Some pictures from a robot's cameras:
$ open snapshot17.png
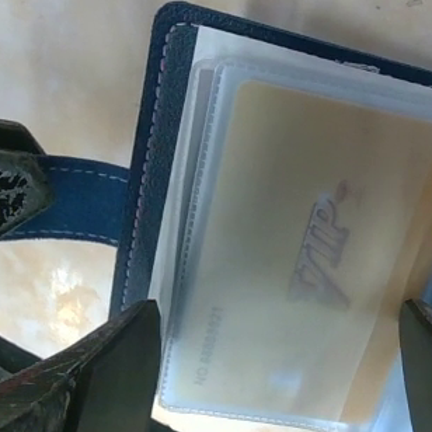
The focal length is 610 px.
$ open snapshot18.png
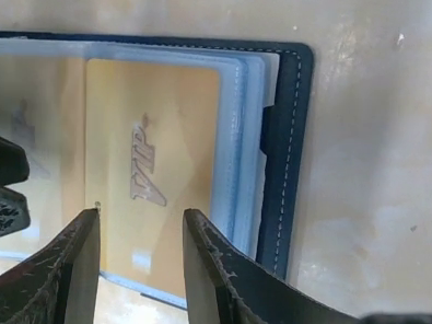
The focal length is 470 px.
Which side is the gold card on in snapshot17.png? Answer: right
